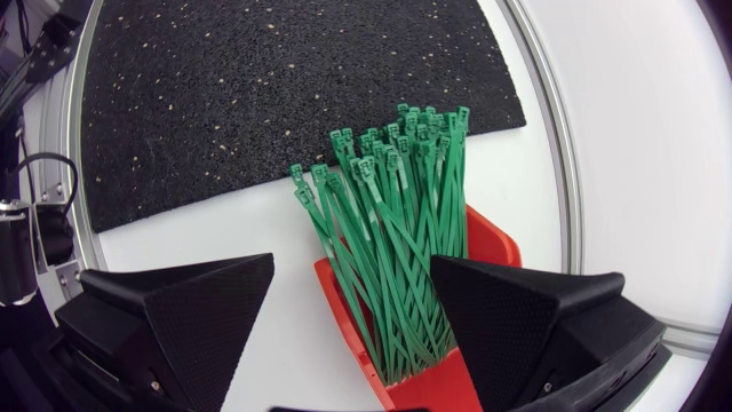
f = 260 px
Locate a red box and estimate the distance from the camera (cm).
x=486, y=247, 19.3 cm
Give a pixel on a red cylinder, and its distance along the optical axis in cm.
not in view
